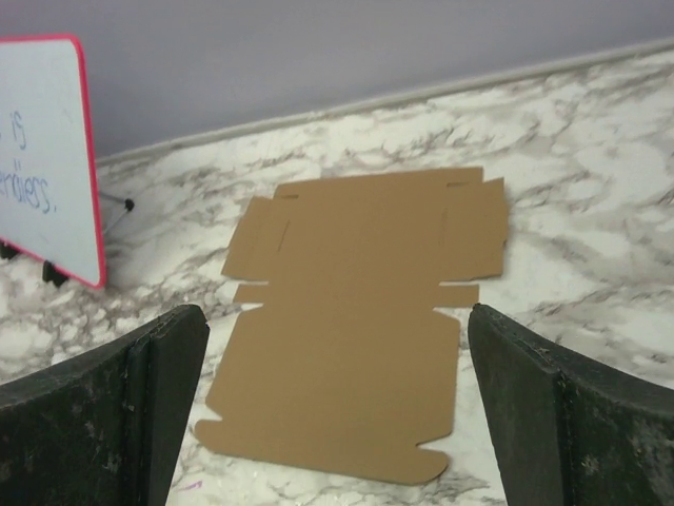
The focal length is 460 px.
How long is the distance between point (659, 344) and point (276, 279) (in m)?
0.379

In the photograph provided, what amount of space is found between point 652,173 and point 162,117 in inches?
28.13

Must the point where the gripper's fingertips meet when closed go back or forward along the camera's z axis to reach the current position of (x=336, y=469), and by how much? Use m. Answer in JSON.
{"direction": "forward", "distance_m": 0.236}

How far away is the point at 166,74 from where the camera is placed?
0.713 metres

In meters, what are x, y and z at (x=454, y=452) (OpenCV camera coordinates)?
(0.095, 0.161, 0.363)

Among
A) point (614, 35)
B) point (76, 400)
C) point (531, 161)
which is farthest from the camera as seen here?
point (614, 35)

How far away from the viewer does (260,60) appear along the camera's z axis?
0.675 m

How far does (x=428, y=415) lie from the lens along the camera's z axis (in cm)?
38.6

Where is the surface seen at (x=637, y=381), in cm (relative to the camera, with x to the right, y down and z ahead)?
(5.5, 2.3, 8.1)

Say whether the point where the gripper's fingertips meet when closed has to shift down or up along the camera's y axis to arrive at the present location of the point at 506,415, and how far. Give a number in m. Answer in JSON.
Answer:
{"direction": "down", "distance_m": 0.020}

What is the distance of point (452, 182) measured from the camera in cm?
53.3

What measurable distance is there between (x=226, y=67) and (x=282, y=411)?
512 mm

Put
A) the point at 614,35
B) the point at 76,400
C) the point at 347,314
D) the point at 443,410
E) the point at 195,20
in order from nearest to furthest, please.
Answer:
the point at 76,400
the point at 443,410
the point at 347,314
the point at 614,35
the point at 195,20

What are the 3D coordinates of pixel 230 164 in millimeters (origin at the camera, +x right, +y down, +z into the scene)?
(-164, -135, 709)

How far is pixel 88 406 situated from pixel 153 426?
0.029 m

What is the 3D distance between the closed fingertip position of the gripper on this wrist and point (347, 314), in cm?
32.9

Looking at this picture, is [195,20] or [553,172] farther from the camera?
[195,20]

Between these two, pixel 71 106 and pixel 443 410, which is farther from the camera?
pixel 71 106

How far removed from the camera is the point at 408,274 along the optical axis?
479mm

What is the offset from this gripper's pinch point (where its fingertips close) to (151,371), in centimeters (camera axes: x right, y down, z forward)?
(-4.4, 0.8, -3.9)

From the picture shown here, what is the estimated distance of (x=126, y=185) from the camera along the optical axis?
0.774 m

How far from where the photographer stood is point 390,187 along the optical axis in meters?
0.564

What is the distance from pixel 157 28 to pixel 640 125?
63.8 cm

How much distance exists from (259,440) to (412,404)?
14.6 centimetres

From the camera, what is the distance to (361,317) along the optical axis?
467mm

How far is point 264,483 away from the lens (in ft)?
1.311

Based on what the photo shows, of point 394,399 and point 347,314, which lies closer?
point 394,399
